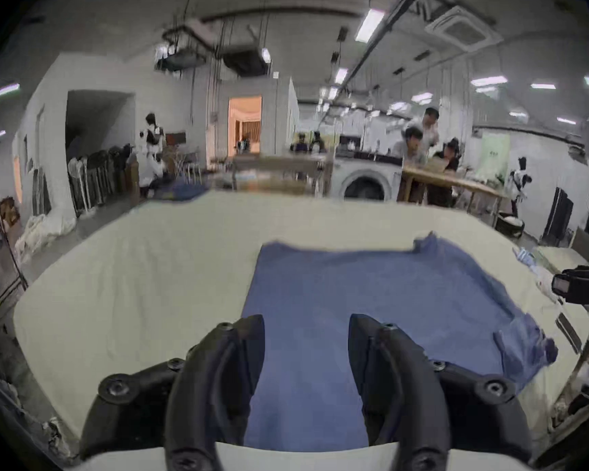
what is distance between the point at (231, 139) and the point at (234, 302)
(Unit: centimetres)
672.4 centimetres or so.
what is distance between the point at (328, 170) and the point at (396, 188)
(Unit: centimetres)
59.2 centimetres or so.
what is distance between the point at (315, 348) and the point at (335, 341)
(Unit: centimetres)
3.4 centimetres or so.
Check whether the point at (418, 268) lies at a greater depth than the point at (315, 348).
yes
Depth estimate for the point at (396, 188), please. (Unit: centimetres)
Roughly 143.2 centimetres from the viewpoint.
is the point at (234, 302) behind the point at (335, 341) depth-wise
yes
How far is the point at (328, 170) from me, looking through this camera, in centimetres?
About 152.6 centimetres.
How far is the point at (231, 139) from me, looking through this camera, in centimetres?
It's 580.5 centimetres away.
